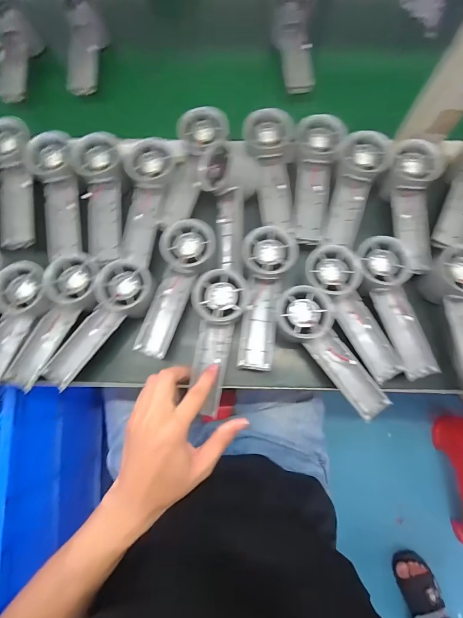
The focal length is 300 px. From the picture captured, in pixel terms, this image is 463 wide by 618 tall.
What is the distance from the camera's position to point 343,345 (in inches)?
13.39

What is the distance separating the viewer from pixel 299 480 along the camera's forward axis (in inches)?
17.24

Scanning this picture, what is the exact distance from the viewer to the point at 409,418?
3.350 ft

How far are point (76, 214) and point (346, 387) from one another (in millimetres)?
385

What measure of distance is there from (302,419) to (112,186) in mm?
449

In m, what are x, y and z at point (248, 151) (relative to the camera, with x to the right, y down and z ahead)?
(0.023, -0.203, 0.394)

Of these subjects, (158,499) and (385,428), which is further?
(385,428)

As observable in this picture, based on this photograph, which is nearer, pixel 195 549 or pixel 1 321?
pixel 195 549

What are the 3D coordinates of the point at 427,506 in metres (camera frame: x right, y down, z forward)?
(0.619, 0.623, 0.965)

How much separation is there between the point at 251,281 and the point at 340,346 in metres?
0.124

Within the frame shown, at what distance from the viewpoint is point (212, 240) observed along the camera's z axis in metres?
0.352

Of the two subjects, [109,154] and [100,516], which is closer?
[100,516]

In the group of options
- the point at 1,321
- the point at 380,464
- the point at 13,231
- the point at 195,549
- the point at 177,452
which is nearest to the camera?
the point at 177,452

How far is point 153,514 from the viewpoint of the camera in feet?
0.917

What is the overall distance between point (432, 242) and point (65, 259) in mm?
436

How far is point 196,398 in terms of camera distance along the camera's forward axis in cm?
30.6

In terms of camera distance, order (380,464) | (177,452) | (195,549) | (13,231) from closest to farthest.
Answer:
(177,452), (195,549), (13,231), (380,464)

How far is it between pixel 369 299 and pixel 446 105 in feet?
0.775

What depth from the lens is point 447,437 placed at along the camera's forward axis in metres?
0.927

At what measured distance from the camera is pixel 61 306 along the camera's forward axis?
34.7 cm

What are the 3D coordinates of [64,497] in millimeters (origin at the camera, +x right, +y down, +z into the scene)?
(-312, 351, 568)

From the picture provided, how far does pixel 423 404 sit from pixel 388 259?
89.6cm

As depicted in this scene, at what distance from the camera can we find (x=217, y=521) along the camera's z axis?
14.08 inches
